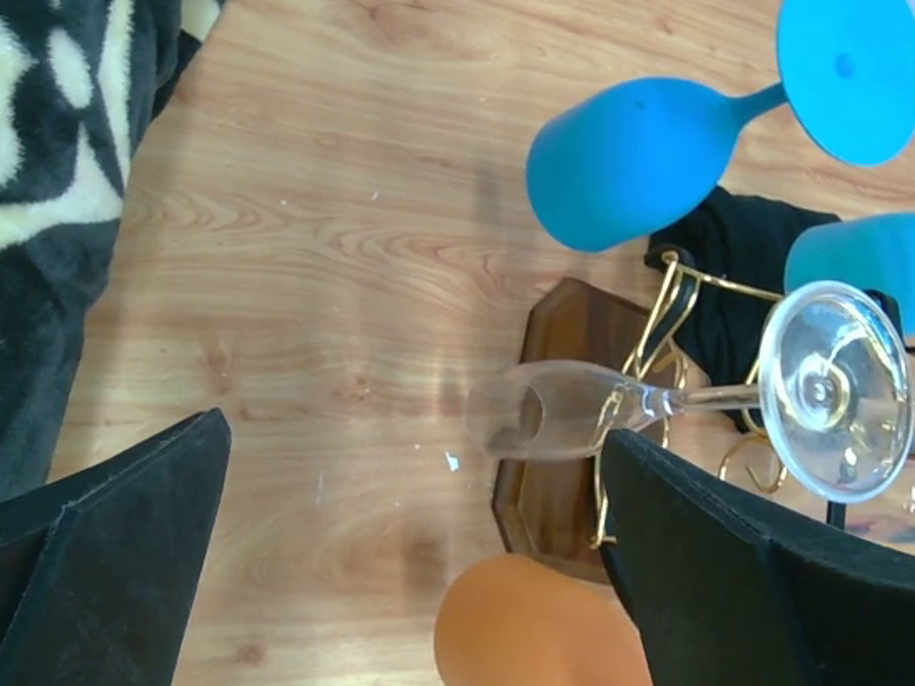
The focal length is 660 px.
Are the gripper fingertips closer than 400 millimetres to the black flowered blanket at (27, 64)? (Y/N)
Y
